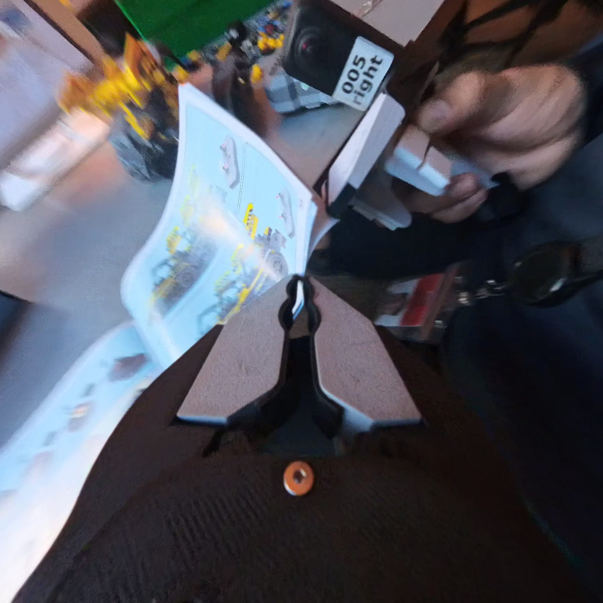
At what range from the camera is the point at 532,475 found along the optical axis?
11.3cm

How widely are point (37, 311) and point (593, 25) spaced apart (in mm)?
2073

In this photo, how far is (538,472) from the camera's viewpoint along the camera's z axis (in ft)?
0.367

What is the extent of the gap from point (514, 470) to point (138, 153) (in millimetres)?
401

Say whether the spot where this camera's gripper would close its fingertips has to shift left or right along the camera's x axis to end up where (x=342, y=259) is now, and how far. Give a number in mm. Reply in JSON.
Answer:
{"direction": "right", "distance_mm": 44}

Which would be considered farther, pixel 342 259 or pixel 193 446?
pixel 342 259

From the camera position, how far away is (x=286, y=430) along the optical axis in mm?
235

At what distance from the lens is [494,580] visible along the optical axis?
0.038m

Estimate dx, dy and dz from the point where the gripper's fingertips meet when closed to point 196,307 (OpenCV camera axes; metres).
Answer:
(-0.084, 0.020, 0.051)

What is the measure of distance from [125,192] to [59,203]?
155 mm

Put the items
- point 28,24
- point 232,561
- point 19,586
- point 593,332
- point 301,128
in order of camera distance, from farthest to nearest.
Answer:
point 28,24, point 301,128, point 19,586, point 593,332, point 232,561

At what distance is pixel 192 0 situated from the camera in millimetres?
431

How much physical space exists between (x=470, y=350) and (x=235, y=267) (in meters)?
0.169

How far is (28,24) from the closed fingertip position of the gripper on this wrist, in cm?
58.1

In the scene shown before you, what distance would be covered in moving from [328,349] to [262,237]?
0.107 metres

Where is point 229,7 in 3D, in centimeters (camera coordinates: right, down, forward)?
(-12.9, -52.8, 45.4)

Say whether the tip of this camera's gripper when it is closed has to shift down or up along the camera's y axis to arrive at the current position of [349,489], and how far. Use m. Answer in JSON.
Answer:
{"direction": "down", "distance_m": 0.051}

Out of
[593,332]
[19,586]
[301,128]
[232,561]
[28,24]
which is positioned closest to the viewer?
[232,561]

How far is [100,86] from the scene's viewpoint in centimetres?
21.3

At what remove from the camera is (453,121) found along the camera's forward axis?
13.8cm

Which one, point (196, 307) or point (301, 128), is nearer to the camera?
point (196, 307)

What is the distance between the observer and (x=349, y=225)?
0.261 metres

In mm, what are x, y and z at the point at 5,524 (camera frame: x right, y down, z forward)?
(-214, 162, 183)

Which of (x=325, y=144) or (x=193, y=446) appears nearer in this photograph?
(x=193, y=446)

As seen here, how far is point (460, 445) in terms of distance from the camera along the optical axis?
0.059 m

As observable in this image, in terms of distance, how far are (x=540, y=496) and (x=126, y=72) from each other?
0.372m

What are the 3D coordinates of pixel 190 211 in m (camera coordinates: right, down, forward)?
(-0.096, -0.078, 0.219)
